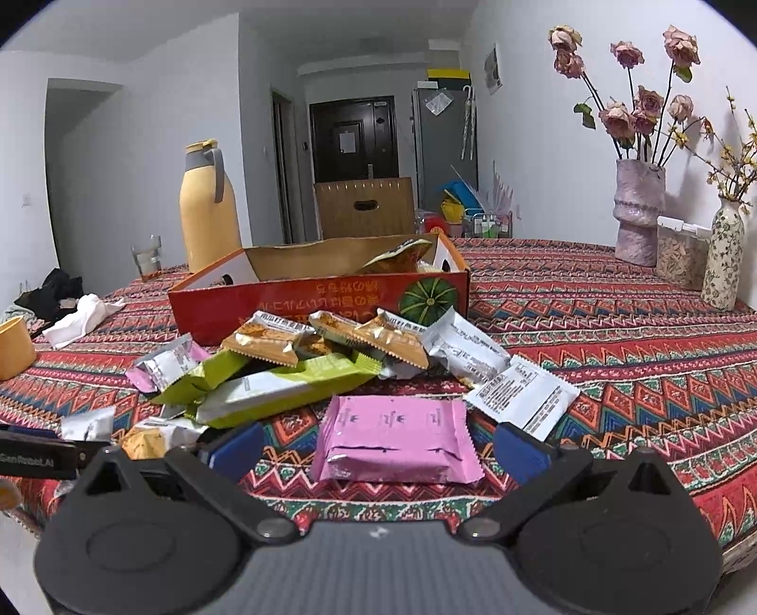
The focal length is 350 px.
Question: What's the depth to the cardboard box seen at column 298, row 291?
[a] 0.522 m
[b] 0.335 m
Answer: b

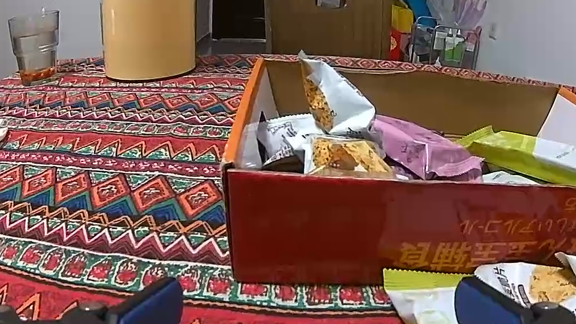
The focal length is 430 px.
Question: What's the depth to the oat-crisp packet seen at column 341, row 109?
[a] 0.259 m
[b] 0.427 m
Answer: a

